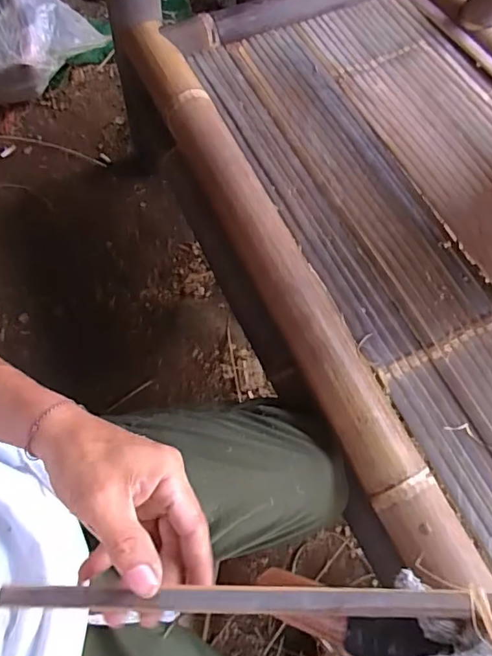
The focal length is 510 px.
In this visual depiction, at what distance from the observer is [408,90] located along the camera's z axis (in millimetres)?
672

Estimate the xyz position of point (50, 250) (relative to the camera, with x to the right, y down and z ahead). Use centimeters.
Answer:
(-35.0, -14.1, 88.7)

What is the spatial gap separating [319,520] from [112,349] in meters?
0.448

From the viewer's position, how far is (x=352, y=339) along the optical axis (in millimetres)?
545

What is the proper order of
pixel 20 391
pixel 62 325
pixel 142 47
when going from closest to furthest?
pixel 20 391 → pixel 142 47 → pixel 62 325

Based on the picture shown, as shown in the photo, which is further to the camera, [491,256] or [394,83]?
[394,83]

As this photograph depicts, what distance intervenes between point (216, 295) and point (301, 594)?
0.621 metres

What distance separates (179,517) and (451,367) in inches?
13.66

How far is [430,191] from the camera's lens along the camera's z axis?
620 millimetres

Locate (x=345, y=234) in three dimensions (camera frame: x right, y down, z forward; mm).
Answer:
(116, -112, 589)

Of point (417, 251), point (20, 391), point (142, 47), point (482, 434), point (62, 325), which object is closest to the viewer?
point (20, 391)

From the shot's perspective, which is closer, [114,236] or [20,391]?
[20,391]

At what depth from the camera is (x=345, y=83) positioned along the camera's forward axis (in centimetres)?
66.6

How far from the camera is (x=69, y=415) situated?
333 mm

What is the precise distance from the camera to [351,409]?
51.3 cm

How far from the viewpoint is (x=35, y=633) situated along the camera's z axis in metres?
0.427

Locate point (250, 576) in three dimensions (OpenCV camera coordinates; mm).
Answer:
(6, 349, 742)

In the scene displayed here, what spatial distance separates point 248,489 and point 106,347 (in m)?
0.420

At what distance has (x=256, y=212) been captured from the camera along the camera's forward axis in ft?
1.859

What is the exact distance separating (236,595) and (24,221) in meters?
0.790

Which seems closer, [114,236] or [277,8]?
[277,8]

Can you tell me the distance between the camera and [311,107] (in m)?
0.650

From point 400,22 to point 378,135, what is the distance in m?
0.217
